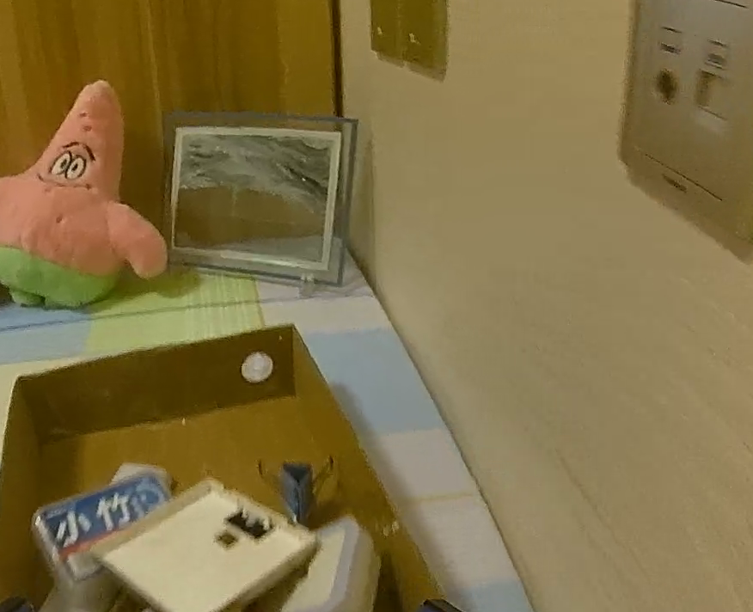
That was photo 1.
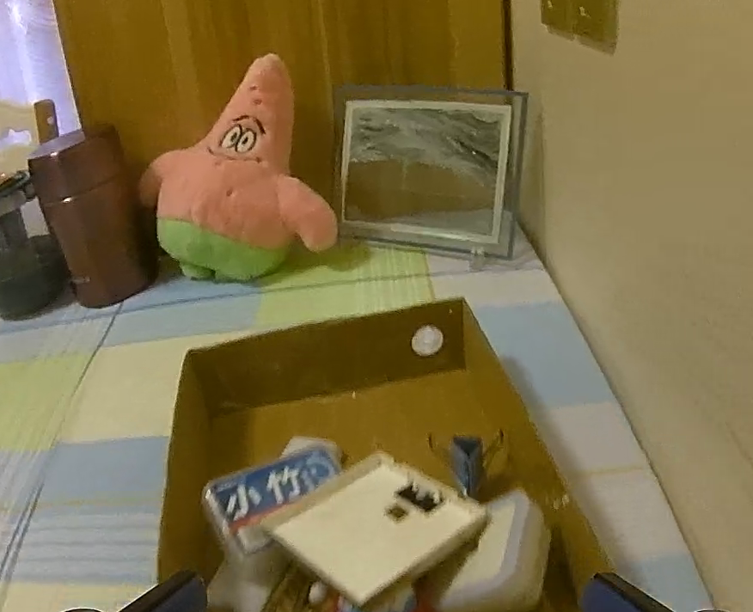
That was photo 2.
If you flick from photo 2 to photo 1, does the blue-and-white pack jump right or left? left
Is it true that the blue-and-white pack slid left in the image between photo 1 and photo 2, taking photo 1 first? no
